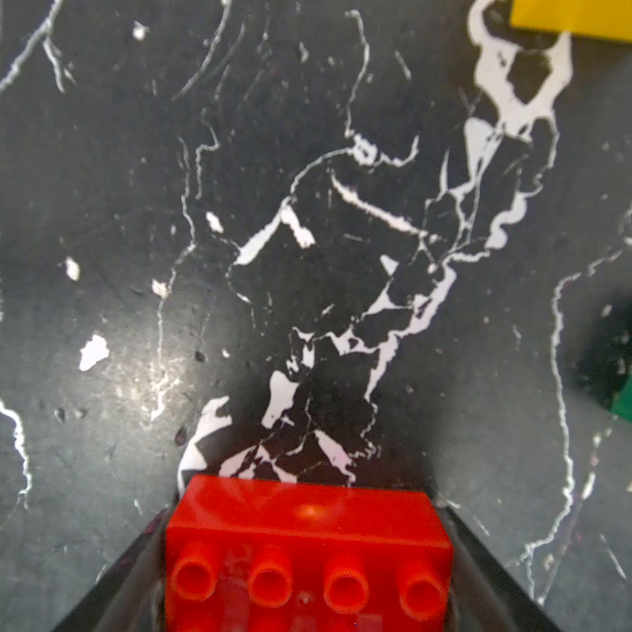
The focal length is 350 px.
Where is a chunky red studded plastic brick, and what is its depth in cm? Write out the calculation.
Pixel: (282, 558)
Opposite edges: (166, 554), (452, 554)
Size in pixels = 452 - 166 = 286 px
True size: about 6.3 cm
Depth = focal length * true size / size in pixels = 350 * 6.3 / 286 = 7.7 cm
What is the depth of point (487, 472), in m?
0.094
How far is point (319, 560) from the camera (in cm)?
7.6
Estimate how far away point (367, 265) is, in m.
0.087
